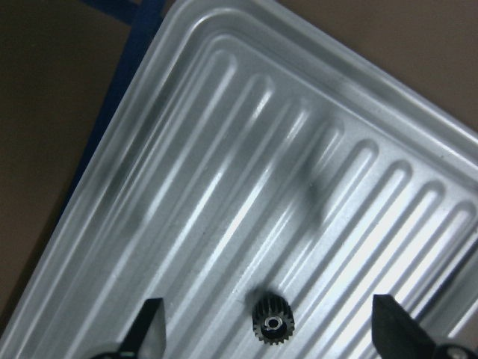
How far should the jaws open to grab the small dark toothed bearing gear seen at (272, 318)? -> I'd put it at 2 cm.
